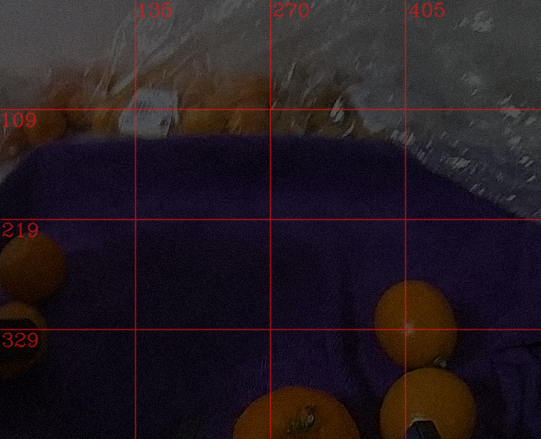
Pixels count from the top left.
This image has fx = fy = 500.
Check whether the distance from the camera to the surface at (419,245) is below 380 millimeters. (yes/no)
Yes.
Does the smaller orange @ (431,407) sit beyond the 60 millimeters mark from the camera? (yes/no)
Yes.
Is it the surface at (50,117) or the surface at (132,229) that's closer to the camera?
The surface at (132,229).
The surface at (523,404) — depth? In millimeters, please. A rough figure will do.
Roughly 159 millimeters.
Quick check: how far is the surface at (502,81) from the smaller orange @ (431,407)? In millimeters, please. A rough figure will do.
Roughly 196 millimeters.
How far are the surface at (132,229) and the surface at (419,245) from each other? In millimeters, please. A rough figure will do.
Roughly 165 millimeters.
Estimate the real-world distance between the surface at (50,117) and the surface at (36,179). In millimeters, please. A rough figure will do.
Roughly 121 millimeters.
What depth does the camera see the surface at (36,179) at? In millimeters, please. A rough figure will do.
Roughly 319 millimeters.
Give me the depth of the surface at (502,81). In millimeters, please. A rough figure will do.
Roughly 253 millimeters.
